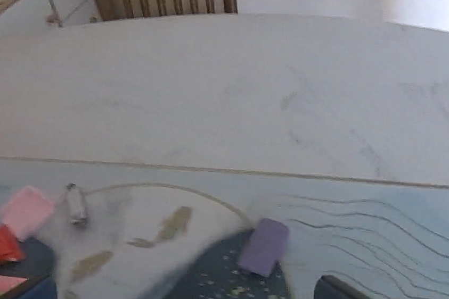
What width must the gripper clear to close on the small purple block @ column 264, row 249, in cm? It measures about 2.4 cm.
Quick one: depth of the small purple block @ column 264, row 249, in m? Roughly 0.250 m from the viewpoint.
